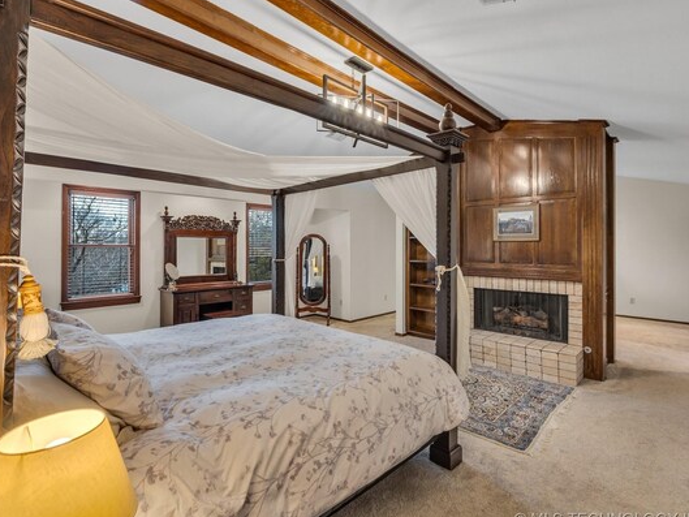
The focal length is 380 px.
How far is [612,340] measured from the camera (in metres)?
4.42

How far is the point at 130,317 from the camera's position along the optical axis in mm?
4509

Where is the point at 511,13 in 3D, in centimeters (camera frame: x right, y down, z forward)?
(84, -124, 195)

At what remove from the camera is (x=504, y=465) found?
238 cm

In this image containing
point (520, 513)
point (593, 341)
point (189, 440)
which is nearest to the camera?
point (189, 440)

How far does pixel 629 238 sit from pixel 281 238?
21.0 feet

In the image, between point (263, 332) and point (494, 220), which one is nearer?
point (263, 332)

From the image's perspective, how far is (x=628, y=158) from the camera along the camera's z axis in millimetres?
4950

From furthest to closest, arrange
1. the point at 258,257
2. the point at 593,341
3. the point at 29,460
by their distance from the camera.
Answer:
the point at 258,257
the point at 593,341
the point at 29,460

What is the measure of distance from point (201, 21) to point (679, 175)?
6700mm

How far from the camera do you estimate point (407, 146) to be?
7.30 ft

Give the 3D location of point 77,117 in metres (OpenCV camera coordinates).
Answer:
(-1.32, -0.70, 1.85)

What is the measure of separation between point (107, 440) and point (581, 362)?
4231mm

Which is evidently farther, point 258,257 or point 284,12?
point 258,257

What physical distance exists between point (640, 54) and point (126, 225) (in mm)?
4938

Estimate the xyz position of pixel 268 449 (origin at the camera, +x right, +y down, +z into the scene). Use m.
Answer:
(-0.29, 0.72, 1.43)

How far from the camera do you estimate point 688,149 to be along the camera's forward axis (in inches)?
161

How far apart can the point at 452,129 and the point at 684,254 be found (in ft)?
20.9

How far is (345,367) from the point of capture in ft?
6.70

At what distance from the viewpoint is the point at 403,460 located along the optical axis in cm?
202

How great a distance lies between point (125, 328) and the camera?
4.49 m

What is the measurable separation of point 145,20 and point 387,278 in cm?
602

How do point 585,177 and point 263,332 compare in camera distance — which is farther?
point 585,177
